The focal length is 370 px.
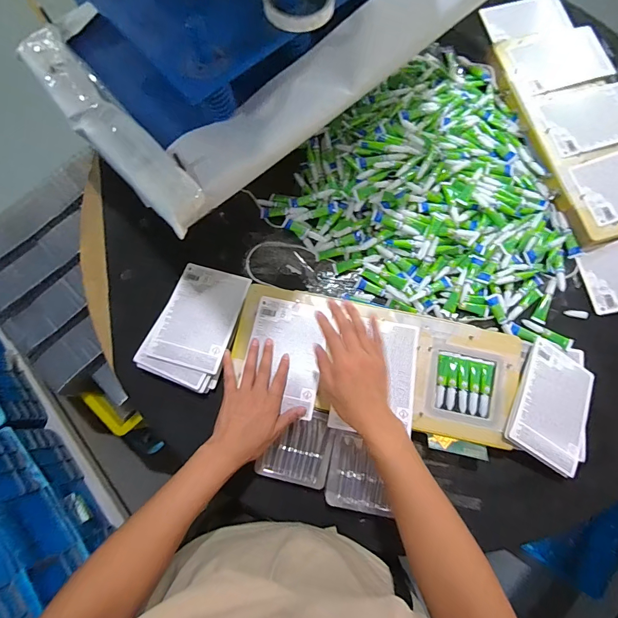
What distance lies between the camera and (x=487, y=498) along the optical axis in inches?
21.18

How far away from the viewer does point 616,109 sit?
0.659 m

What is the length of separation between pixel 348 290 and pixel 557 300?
35.0 cm

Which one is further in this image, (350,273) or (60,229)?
(60,229)

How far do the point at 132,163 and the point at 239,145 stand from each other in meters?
0.148

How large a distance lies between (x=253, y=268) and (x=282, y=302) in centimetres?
9.8

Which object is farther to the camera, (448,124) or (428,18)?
(448,124)

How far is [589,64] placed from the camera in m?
0.688

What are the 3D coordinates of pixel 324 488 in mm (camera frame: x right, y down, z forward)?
(22, 253, 518)

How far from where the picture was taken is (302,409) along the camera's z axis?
516 mm

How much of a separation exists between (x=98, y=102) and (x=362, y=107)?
43.1 cm

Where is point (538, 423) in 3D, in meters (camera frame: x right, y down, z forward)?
(0.328, 0.163, 0.525)

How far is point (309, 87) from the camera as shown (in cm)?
51.2

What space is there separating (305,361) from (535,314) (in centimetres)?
38.8

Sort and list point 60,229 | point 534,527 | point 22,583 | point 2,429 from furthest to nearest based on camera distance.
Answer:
point 60,229
point 2,429
point 534,527
point 22,583

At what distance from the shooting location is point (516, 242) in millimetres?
616

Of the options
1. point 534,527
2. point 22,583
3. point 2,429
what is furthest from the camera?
point 2,429

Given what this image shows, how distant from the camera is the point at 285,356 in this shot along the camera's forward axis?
55.0 centimetres

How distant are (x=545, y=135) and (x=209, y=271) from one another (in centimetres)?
63.4

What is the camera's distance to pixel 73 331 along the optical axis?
72.1 cm

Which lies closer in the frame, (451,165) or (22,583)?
(22,583)

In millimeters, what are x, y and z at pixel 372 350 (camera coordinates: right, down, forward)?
(79, 52, 456)

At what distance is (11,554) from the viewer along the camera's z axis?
48.3cm
